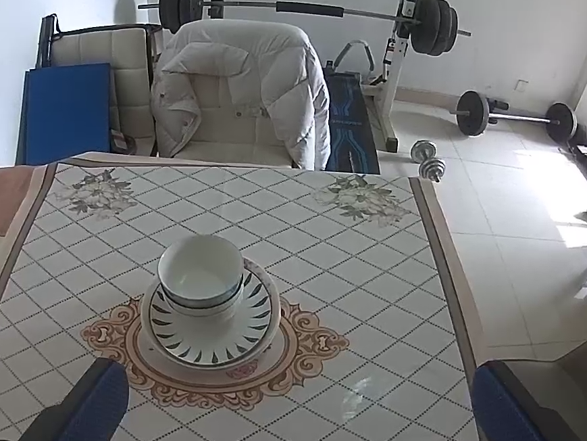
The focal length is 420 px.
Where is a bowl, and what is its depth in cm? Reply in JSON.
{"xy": [198, 267], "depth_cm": 54.4}
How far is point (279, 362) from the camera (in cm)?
56.5
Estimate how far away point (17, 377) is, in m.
0.493
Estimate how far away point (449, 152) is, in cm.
217.2
